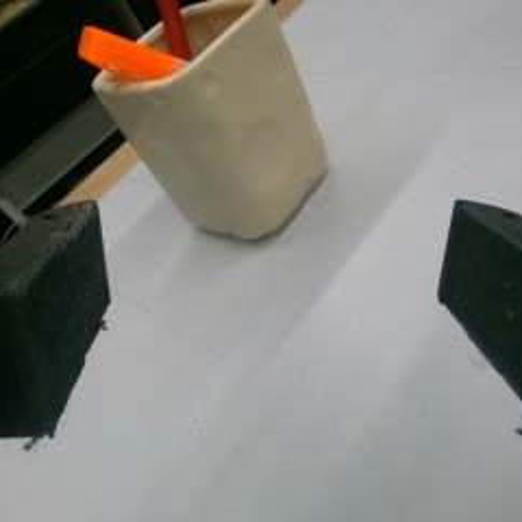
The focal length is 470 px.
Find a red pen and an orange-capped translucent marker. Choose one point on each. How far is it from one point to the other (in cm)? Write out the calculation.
Red pen: pixel (175, 29), depth: about 26.1 cm
Orange-capped translucent marker: pixel (135, 61), depth: about 21.3 cm
Difference in the image plane: about 4.0 cm
Depth difference = 26.1 - 21.3 = 4.8 cm
Total distance = sqrt(difference in the image plane^2 + depth difference^2) = sqrt(4.0^2 + 4.8^2) = 6.2 cm
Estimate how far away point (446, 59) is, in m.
0.322
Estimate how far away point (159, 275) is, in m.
0.297
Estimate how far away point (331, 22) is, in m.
0.446
